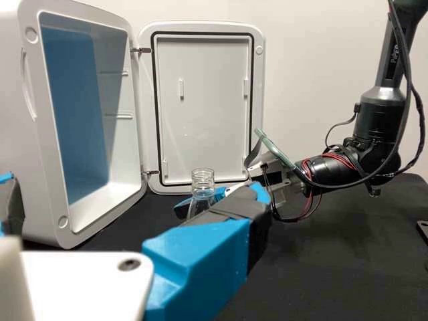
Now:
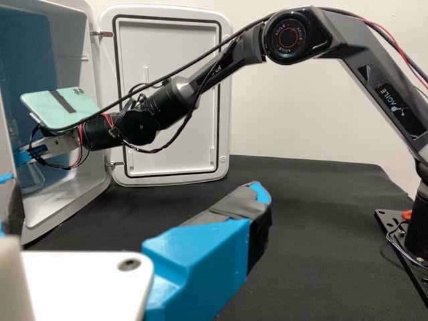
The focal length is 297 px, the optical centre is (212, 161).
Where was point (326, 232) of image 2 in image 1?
[364, 244]
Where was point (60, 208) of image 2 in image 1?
[101, 214]
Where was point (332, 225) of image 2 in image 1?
[371, 237]
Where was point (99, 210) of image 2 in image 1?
[137, 217]
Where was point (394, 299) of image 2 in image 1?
out of view
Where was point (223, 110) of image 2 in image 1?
[255, 119]
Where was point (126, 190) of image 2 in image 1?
[160, 198]
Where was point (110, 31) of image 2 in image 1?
[149, 47]
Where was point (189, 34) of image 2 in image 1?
[222, 47]
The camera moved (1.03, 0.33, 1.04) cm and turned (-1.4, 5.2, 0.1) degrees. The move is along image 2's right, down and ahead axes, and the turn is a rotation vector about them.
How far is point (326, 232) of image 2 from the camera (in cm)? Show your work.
Same point in image 1: (364, 244)
Lens distortion: small
Without the rotation = (364, 244) rotated by (1.4, -5.2, -0.1) degrees = (331, 233)
Parallax in x = 331 - 326 = 5 px, too small to triangulate
Depth by eye ≈ 49.6 cm
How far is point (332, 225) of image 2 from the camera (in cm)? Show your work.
Same point in image 1: (371, 237)
Lens distortion: small
Without the rotation = (371, 237) rotated by (1.4, -5.2, -0.1) degrees = (337, 226)
Parallax in x = 337 - 332 = 5 px, too small to triangulate
Depth by eye ≈ 51.7 cm
